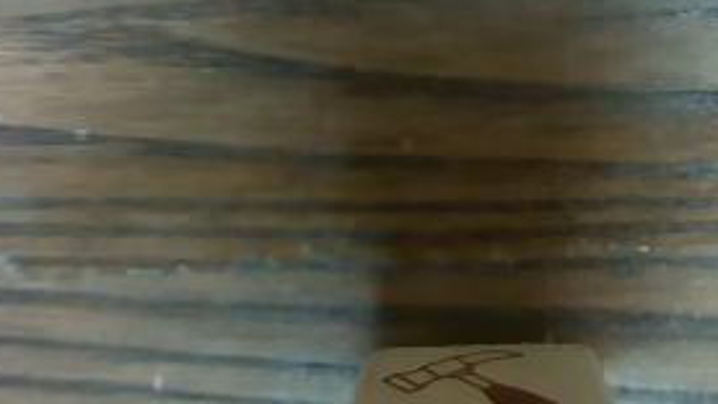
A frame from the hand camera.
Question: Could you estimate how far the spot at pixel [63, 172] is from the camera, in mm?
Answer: 121 mm

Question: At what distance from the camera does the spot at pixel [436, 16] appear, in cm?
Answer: 10.7 cm

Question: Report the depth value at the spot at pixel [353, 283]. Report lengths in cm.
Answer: 11.7 cm

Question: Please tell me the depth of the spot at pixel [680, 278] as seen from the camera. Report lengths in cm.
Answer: 10.8 cm

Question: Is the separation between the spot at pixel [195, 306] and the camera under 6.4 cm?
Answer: no

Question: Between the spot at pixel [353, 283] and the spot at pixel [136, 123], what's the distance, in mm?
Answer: 35 mm

